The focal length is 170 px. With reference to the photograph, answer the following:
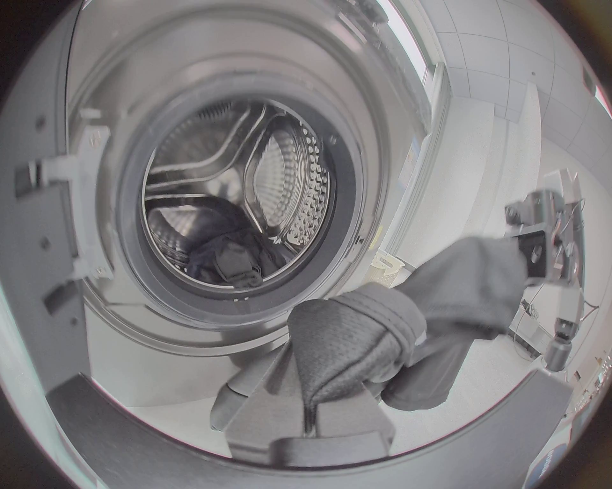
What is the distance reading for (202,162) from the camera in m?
0.323

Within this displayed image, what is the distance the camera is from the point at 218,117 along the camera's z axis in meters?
0.299

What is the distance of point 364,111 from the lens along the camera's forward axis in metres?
0.182

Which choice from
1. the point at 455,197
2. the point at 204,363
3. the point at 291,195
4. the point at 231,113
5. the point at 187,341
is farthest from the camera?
the point at 455,197

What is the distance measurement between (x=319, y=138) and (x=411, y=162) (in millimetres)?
228

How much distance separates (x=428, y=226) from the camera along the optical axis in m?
1.873

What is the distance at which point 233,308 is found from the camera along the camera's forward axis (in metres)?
0.241

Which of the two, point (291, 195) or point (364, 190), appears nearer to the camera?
point (364, 190)

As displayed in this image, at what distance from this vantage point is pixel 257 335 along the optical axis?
0.903 ft

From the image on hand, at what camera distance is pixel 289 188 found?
0.518 m

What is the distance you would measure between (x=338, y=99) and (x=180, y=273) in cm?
32.2

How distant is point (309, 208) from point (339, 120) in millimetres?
354

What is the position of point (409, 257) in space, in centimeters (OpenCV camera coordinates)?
(143.7, 18.8, 206.3)

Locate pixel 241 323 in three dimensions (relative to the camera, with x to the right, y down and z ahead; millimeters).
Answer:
(-98, 123, 230)

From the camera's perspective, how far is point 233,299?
264 mm

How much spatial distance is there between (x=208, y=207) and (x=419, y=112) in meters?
0.525

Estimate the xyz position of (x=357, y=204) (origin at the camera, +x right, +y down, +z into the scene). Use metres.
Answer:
(0.084, -0.064, 0.260)

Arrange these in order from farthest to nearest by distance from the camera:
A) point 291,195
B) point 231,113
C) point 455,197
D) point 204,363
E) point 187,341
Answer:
point 455,197, point 291,195, point 231,113, point 204,363, point 187,341

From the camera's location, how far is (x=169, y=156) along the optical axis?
0.278 m

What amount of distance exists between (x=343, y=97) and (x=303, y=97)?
2.59 inches

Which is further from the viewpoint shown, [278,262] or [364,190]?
[278,262]

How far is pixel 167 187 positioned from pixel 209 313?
0.319m

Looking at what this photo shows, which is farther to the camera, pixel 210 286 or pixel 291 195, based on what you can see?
pixel 291 195
